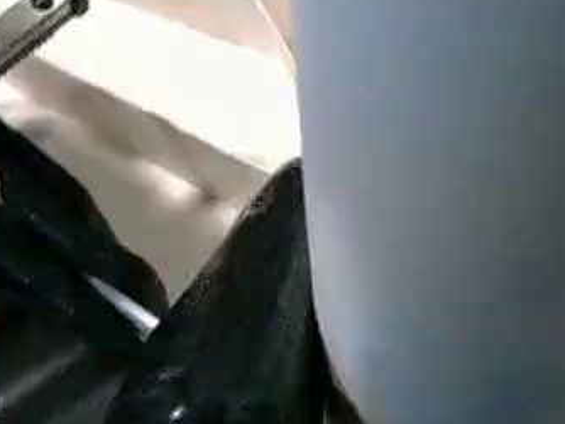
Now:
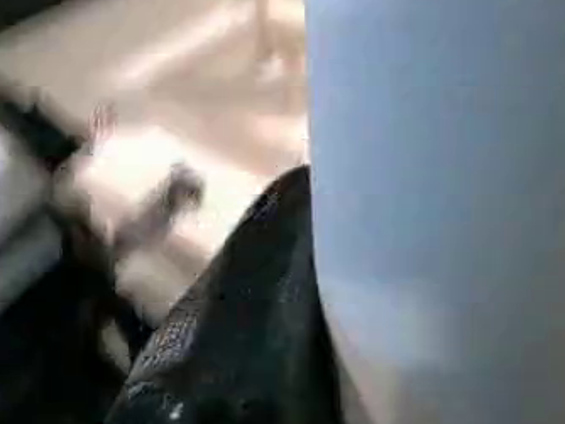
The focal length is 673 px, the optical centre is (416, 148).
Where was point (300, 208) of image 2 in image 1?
on the gripper
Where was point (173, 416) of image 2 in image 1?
on the gripper
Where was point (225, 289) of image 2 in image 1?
on the gripper
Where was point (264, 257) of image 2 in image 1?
on the gripper
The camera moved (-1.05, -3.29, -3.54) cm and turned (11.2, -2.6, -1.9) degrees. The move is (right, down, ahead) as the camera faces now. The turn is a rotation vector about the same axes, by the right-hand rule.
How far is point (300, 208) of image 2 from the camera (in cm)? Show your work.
Same point in image 1: it moves with the camera, so can't triangulate
Estimated depth ≈ 7.9 cm
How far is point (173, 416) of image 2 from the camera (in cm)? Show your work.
Same point in image 1: it moves with the camera, so can't triangulate
Estimated depth ≈ 5.4 cm
